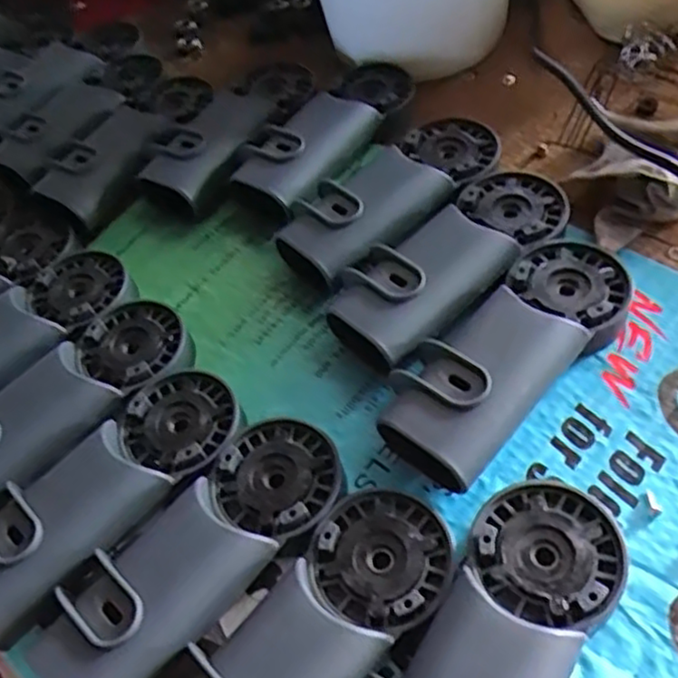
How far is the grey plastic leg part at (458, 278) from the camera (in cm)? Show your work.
Endpoints: (343, 342), (546, 178)
True size ~ 15.2 cm
Size in pixels = sqrt((546 - 343)**2 + (342 - 178)**2) = 261 px
Focal length ~ 690 px
Distance = focal length * true size / size in pixels = 690 * 15.2 / 261 = 40.2 cm
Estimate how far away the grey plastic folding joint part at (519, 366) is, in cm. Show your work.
Endpoints: (606, 251), (403, 459)
True size ~ 15.2 cm
Size in pixels = sqrt((606 - 403)**2 + (459 - 251)**2) = 291 px
Distance = focal length * true size / size in pixels = 690 * 15.2 / 291 = 36.0 cm
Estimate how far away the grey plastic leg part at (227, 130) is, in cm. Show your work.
Endpoints: (293, 64), (167, 203)
True size ~ 13.9 cm
Size in pixels = sqrt((293 - 167)**2 + (203 - 64)**2) = 188 px
Distance = focal length * true size / size in pixels = 690 * 13.9 / 188 = 51.0 cm
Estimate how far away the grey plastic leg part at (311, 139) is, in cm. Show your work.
Endpoints: (254, 197), (394, 65)
True size ~ 13.4 cm
Size in pixels = sqrt((394 - 254)**2 + (197 - 65)**2) = 192 px
Distance = focal length * true size / size in pixels = 690 * 13.4 / 192 = 48.2 cm
